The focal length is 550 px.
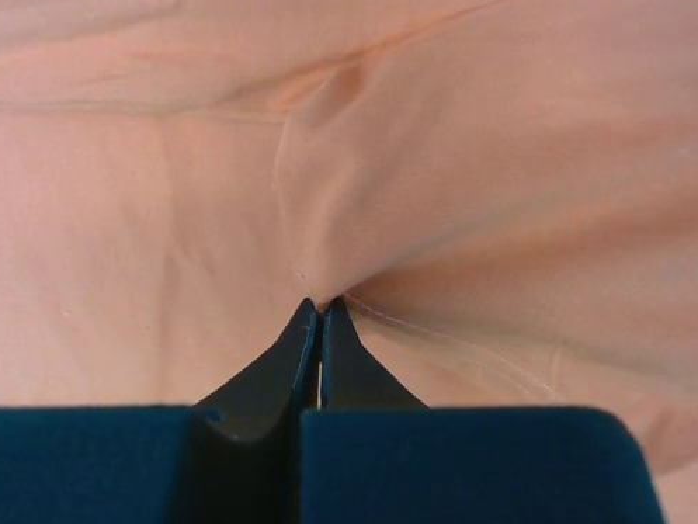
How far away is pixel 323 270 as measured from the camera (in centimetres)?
17.0

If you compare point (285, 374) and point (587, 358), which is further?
point (587, 358)

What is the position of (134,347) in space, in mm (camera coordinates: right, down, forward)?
(-83, 33, 214)

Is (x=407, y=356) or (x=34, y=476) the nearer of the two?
(x=34, y=476)

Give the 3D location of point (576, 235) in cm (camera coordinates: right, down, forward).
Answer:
(6.3, -0.7, 15.1)

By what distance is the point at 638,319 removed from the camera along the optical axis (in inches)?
6.14

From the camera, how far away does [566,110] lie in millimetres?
140

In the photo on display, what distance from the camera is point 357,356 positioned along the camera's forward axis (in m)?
0.103

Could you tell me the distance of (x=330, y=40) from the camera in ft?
0.485

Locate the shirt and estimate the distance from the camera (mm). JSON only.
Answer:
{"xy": [482, 167], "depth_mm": 149}

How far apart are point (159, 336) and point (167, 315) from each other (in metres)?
0.011

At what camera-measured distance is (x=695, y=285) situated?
151 mm

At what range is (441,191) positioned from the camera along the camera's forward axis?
0.502ft

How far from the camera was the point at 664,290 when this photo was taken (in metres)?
0.153

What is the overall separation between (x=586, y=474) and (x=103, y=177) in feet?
0.613

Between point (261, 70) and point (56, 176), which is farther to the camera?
point (56, 176)

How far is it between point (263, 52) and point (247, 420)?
0.114 meters
